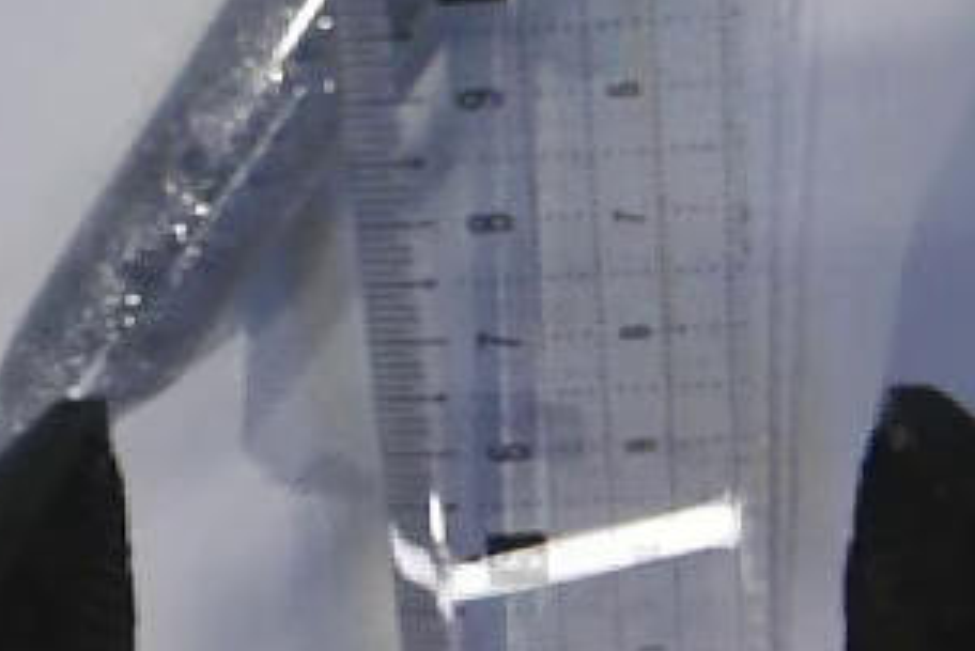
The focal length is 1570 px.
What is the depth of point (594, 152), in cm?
12.4
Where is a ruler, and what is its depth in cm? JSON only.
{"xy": [566, 59], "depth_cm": 12.1}
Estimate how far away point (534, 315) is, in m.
0.13
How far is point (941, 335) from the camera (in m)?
0.13
